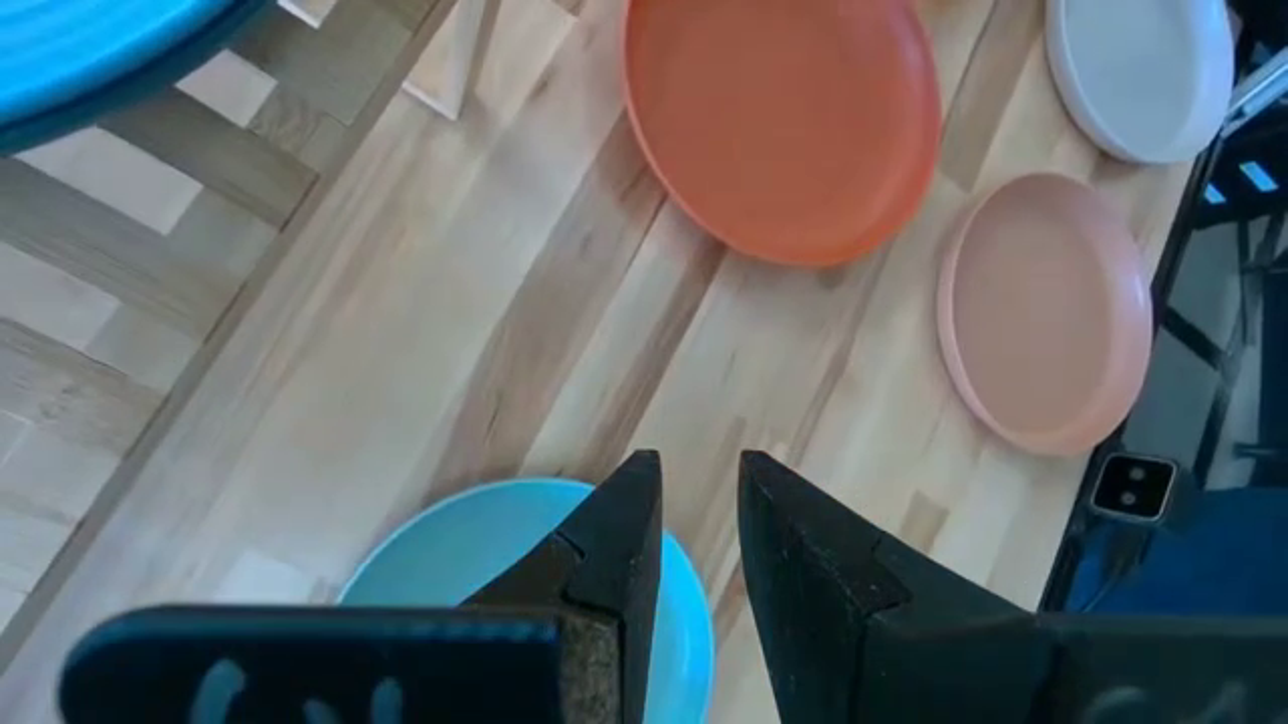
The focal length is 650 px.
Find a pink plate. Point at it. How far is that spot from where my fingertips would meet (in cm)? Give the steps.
Where the fingertips would meet: at (708, 482), depth ≈ 11.0 cm
Pink plate: at (1043, 284), depth ≈ 45.1 cm
Forward = object depth - fingertip depth = 45.1 - 11.0 = 34.1 cm
Right of the fingertips ≈ 26.5 cm
Down from the fingertips ≈ -7.7 cm
Straight-line distance = sqrt(forward^2 + right^2 + down^2) = sqrt(34.1^2 + 26.5^2 + (-7.7)^2) = 43.9 cm
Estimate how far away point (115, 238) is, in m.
0.126
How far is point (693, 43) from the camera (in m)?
0.351
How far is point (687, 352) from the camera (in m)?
0.353
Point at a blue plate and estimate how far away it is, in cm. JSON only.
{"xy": [463, 541], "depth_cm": 30.3}
